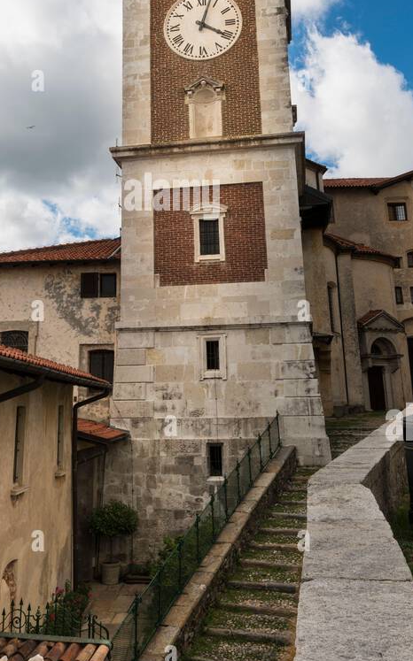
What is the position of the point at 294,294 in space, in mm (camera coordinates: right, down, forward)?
(2512, -1111, 17174)

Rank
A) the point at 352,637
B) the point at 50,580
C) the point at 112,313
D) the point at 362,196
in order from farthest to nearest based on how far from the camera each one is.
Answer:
the point at 362,196, the point at 112,313, the point at 50,580, the point at 352,637

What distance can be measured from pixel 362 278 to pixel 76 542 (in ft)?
66.6

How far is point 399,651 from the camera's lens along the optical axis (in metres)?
4.30

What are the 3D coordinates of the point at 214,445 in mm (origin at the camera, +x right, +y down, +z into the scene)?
(177, 3116, 17302)

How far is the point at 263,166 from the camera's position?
58.1 feet

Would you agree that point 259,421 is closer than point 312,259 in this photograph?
Yes

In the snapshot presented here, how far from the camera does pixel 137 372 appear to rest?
695 inches

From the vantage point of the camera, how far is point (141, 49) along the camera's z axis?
61.4 ft

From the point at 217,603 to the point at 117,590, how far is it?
8146 mm

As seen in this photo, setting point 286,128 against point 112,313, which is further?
point 112,313

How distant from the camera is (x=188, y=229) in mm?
17945

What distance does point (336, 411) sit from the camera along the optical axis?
1054 inches

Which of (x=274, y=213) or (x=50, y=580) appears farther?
(x=274, y=213)

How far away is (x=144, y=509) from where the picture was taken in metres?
17.4

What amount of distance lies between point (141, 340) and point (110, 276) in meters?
5.81

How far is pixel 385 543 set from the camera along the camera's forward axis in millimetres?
6600

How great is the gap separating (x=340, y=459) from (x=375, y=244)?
24199mm

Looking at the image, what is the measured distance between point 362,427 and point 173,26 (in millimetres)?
15155

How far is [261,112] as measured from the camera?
17.9 m

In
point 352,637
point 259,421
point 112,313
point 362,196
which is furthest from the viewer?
point 362,196

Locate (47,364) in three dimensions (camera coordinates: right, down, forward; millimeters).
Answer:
(-2851, 564, 10628)

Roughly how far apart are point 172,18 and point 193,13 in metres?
0.75
